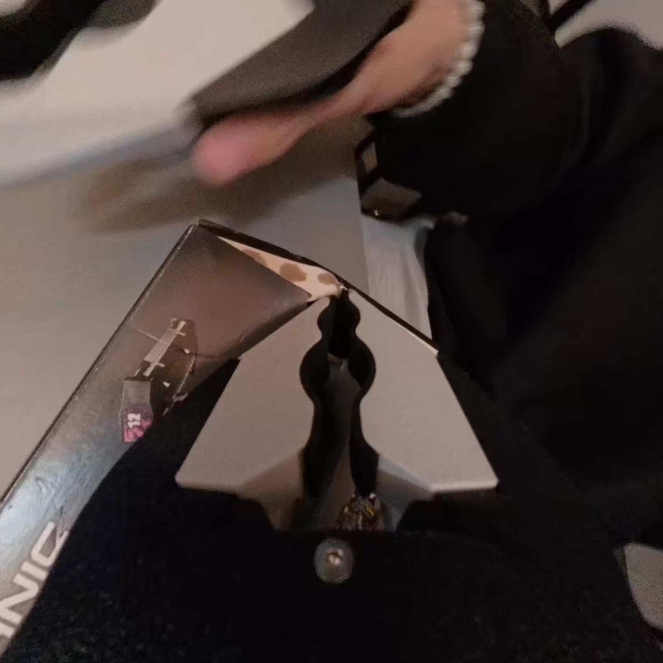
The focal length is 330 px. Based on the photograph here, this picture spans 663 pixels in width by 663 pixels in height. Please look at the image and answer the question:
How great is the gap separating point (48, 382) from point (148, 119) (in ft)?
0.424

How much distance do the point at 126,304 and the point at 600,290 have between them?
12.31 inches

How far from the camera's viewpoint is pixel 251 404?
0.082 metres

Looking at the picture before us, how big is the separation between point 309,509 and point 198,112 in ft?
0.438

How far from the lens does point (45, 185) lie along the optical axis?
159 millimetres

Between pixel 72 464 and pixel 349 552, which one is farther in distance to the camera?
pixel 72 464

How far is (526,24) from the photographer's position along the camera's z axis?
0.578ft

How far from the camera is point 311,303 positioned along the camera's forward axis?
13.8 cm

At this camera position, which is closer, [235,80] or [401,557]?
[401,557]

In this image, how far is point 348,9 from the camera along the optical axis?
87 millimetres

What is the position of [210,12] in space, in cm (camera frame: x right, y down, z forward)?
(-2.9, -7.8, 8.1)

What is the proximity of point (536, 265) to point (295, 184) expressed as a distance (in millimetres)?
220

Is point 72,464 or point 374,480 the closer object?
point 374,480

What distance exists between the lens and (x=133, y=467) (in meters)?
0.068

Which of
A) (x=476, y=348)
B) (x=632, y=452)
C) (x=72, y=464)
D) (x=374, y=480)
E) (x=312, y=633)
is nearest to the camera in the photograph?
(x=312, y=633)

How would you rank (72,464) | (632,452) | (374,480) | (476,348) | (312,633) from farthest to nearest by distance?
(476,348) > (632,452) > (72,464) > (374,480) > (312,633)

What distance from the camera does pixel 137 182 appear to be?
179 mm

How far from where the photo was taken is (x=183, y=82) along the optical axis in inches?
3.26

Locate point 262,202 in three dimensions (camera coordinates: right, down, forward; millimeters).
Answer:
(-44, -83, 215)

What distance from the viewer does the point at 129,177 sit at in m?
0.177

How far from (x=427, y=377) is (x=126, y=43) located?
0.363 feet

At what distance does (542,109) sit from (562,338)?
0.163 m

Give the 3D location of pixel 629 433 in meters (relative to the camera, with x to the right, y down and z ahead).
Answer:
(0.213, 0.073, 0.234)
